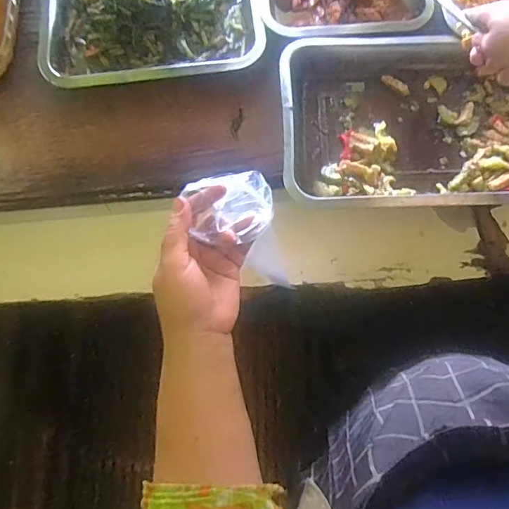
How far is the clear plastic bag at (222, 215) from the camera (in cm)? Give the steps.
Edge pixels: (180, 195), (272, 195)
Physical size ≈ 7.9 cm
Apparent size = 272 − 180 = 92 px
Focal length ≈ 450 px
Depth = focal length × physical size ÷ apparent size = 450 × 7.9 ÷ 92 = 38.6 cm
